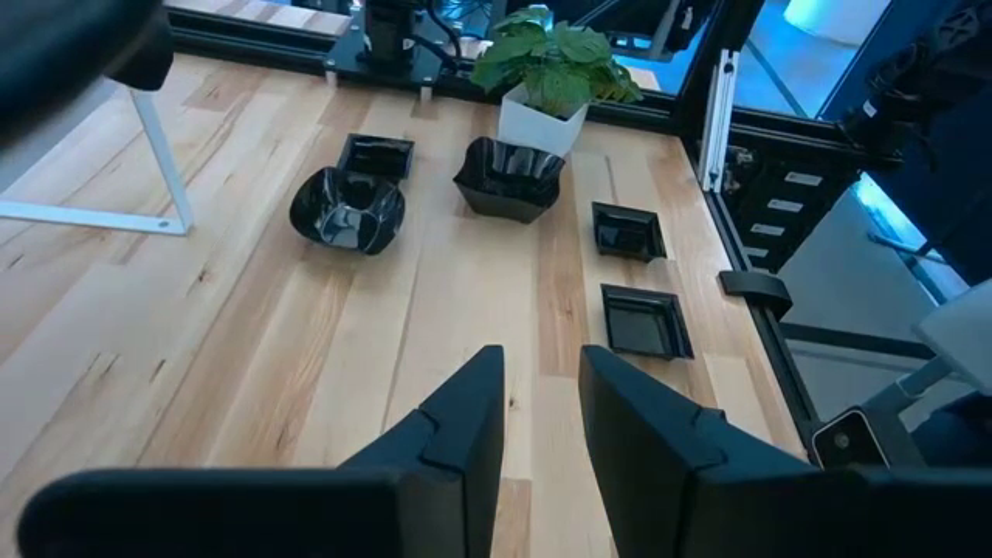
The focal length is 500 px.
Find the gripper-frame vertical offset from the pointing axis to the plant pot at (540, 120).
up 40 millimeters
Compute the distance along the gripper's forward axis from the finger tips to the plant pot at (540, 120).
388 millimeters
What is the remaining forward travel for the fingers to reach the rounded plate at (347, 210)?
299 millimeters
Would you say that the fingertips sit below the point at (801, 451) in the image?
no
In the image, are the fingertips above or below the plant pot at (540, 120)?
below
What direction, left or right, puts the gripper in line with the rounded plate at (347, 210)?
left
